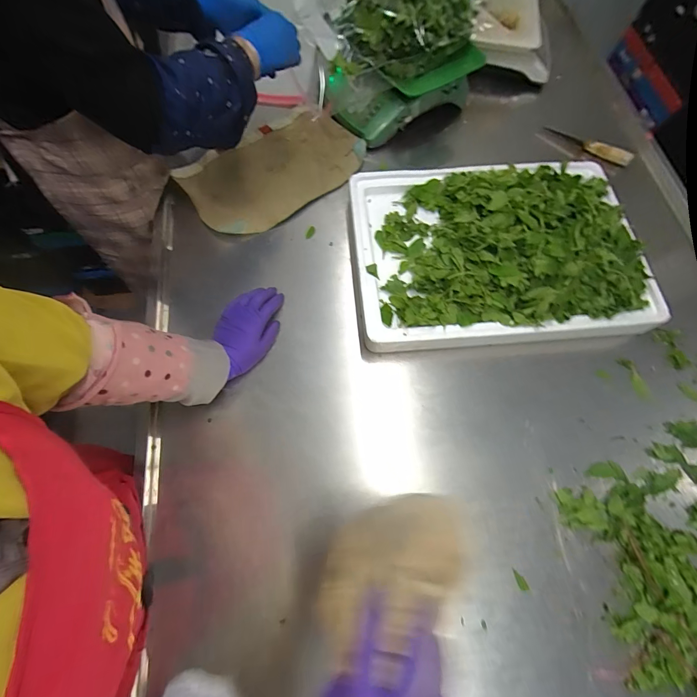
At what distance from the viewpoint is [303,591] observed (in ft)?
1.57

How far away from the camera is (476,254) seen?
1.966ft

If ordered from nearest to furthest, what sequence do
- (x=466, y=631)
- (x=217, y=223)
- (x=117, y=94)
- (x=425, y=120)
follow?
1. (x=117, y=94)
2. (x=466, y=631)
3. (x=217, y=223)
4. (x=425, y=120)

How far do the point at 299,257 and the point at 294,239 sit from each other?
0.04m

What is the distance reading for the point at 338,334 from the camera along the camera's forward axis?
24.58 inches

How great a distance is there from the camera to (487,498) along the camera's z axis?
0.53 meters

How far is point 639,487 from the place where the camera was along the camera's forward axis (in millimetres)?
533

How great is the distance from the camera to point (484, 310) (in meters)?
0.59

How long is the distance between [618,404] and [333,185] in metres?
0.68

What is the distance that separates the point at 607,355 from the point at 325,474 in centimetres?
54.4

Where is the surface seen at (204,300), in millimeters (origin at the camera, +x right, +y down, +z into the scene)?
(-279, -92, 680)

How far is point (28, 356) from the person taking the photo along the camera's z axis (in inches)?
10.70

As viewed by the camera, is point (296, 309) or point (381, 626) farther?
point (296, 309)

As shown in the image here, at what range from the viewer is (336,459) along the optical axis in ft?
1.80

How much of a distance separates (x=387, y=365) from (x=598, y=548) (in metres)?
0.40

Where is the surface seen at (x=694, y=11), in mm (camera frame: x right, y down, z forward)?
(1030, -1004, 1046)

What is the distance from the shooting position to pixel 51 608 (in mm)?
188

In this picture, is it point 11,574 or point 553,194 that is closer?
point 11,574

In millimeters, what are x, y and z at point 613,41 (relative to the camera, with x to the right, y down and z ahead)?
(1031, -1196, 1367)

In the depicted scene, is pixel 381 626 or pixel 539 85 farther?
pixel 539 85

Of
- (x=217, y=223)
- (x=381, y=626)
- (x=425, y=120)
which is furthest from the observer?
(x=425, y=120)

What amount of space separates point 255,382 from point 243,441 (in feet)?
0.32

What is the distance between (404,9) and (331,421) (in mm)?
772
